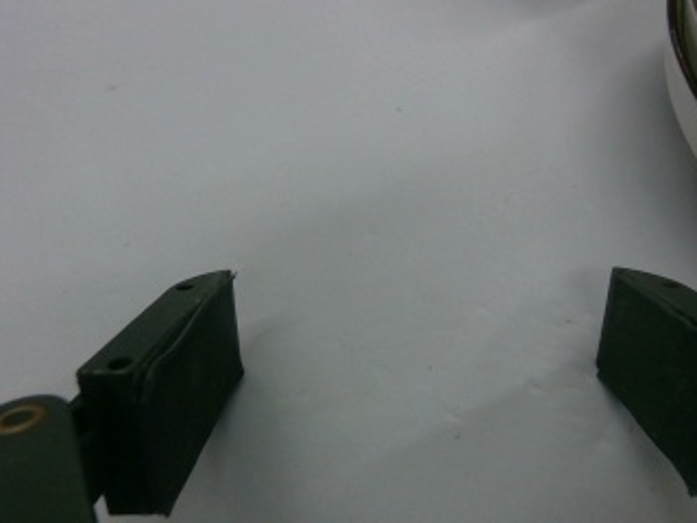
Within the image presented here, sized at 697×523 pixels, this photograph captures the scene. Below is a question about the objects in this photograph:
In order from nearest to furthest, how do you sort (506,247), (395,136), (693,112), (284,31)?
(693,112), (506,247), (395,136), (284,31)

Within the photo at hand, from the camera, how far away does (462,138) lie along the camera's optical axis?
0.134 meters

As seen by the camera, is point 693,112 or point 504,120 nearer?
point 693,112

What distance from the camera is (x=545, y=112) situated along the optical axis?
0.137 m

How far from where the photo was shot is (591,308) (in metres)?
0.105

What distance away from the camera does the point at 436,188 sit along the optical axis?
126 mm

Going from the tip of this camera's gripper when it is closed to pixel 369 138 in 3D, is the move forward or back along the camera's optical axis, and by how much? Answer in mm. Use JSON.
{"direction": "forward", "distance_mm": 24}

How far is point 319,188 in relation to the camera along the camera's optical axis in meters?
0.129

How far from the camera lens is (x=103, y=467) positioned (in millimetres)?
63

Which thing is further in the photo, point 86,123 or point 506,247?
point 86,123

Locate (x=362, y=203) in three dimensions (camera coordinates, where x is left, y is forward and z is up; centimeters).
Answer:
(-0.4, 12.5, 1.5)

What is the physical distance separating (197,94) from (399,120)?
64 mm

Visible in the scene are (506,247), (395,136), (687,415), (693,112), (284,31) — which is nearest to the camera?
(687,415)

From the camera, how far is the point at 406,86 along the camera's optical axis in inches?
5.76

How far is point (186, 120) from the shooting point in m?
0.146

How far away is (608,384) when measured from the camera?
0.308ft

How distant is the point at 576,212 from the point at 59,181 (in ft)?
0.463

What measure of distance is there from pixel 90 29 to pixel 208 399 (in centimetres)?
15.6

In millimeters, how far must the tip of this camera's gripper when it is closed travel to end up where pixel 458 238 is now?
17

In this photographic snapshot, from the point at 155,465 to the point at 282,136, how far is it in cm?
9.9

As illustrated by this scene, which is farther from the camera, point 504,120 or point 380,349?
point 504,120

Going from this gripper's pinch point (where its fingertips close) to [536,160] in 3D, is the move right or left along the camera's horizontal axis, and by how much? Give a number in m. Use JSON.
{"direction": "right", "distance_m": 0.035}

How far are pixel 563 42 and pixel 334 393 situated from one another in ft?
0.445

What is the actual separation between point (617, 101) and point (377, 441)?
12.1 centimetres

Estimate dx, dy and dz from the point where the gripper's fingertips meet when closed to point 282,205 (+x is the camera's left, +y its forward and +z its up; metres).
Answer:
(0.035, 0.014, 0.022)

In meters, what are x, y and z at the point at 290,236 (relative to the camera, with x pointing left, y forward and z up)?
(0.014, 0.122, 0.006)

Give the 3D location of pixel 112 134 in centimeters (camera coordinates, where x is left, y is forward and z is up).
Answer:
(7.0, 14.5, 3.8)
